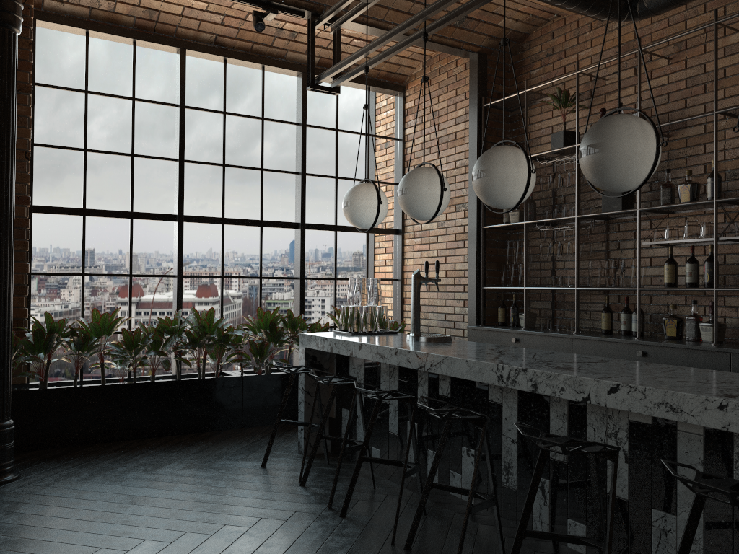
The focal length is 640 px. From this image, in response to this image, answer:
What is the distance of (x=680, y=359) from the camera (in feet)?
13.7

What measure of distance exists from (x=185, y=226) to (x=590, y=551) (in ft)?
14.7

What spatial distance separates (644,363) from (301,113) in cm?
453

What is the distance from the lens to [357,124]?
22.7ft

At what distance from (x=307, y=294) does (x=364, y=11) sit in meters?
2.77

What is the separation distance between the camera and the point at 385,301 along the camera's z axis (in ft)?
23.2

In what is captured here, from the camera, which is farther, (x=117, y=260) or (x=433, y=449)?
(x=117, y=260)

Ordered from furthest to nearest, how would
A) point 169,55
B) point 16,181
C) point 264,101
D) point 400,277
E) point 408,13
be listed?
point 400,277 > point 264,101 > point 169,55 > point 408,13 > point 16,181

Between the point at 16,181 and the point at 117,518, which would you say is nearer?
the point at 117,518

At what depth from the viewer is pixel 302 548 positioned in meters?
3.05

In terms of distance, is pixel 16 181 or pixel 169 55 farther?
pixel 169 55

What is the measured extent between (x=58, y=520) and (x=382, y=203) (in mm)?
2741

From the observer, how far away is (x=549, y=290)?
19.0ft

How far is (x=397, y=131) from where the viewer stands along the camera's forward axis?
23.5ft

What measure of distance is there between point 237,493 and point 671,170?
3.81m

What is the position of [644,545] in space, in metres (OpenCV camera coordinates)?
(1.08, 1.06, 2.52)

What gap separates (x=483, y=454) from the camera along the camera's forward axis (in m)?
3.33

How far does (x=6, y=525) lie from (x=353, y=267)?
4187mm

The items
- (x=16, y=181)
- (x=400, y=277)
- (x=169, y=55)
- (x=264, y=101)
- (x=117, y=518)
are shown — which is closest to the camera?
(x=117, y=518)

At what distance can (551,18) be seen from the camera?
577cm

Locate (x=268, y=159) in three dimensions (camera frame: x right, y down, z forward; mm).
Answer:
(-1005, -1170, 6386)

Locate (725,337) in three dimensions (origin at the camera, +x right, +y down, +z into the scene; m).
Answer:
(2.45, 0.41, 4.41)

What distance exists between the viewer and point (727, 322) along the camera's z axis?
440 centimetres
